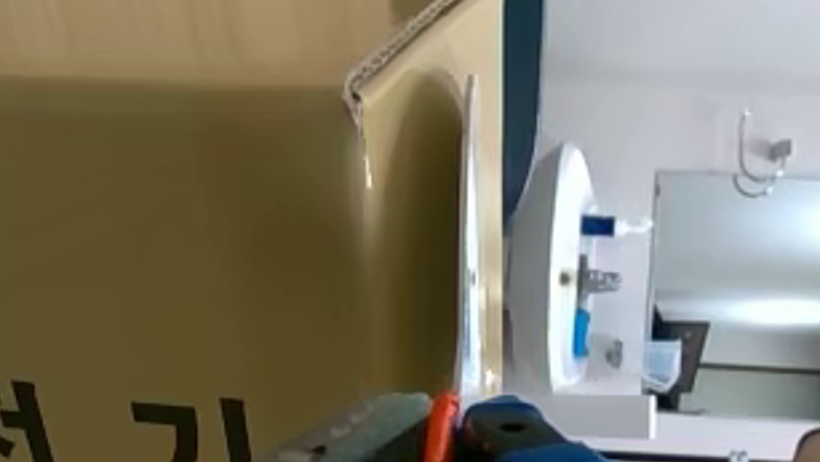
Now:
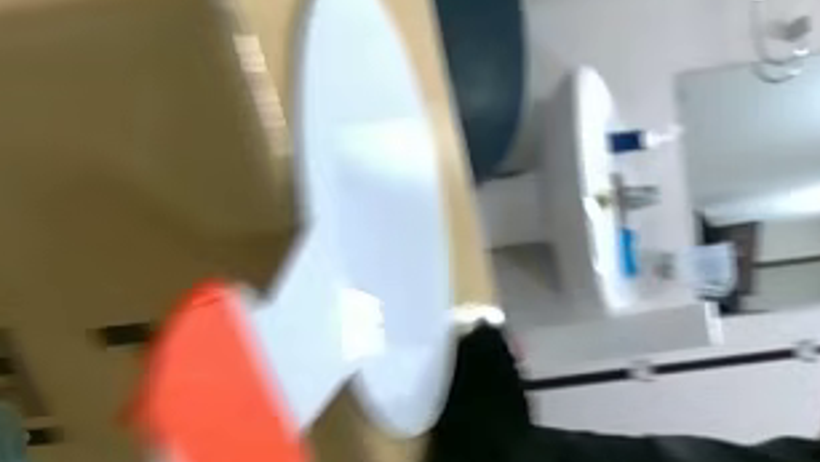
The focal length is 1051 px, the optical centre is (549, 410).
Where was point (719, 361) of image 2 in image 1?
[657, 457]
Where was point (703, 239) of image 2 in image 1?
[654, 332]
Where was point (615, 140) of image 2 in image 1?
[588, 222]
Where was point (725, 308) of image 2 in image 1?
[664, 404]
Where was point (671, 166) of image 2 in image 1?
[636, 258]
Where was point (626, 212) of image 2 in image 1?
[585, 293]
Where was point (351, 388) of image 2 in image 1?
out of view
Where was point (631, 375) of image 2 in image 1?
hidden
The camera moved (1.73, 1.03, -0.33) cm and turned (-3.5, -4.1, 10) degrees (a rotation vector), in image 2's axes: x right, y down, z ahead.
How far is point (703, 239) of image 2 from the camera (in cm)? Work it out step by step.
Same point in image 1: (654, 332)
Lens distortion: small
Without the rotation = (654, 332) rotated by (3.5, 4.1, -10) degrees = (710, 242)
Shift in x = 710 - 703 = 7 px, too small to triangulate
Depth ≈ 262.9 cm
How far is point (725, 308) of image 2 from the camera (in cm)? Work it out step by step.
Same point in image 1: (664, 404)
Lens distortion: small
Without the rotation = (664, 404) rotated by (3.5, 4.1, -10) degrees = (732, 313)
Shift in x = 732 - 725 = 7 px, too small to triangulate
Depth ≈ 264.5 cm
